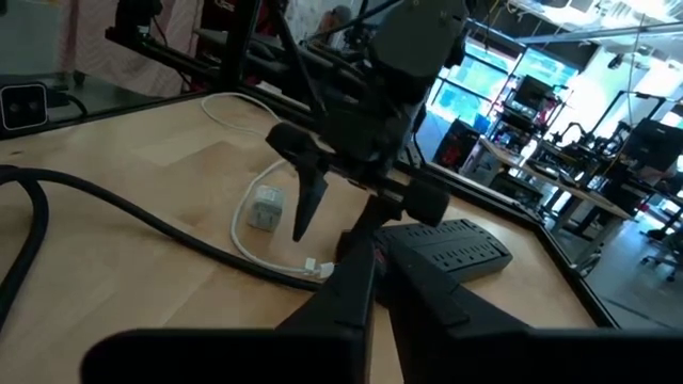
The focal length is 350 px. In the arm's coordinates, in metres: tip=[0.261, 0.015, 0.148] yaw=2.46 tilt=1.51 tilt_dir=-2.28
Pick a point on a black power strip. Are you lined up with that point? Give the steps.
Black power strip: at (448, 244)
Spot straight below the gripper: below the picture
Offset right in the picture ≈ 0.187 m
Offset up in the picture ≈ 0.290 m
Picture right, in the arm's axes = (cos(yaw), sin(yaw)) = (cos(2.46), sin(2.46)) = (-0.777, 0.630)
Picture up, in the arm's axes = (-sin(yaw), cos(yaw)) = (-0.630, -0.777)
Move = offset right × picture right + offset up × picture up = 0.187 × (-0.777, 0.630) + 0.290 × (-0.630, -0.777) = (-0.328, -0.108) m
Target = tip + move = (0.261, 0.015) + (-0.328, -0.108) = (-0.067, -0.093) m
Distance to move = √((-0.328)² + (-0.108)²) = 0.345 m
Lined up (within 0.02 m)? 0.345 ≥ 0.02, so no
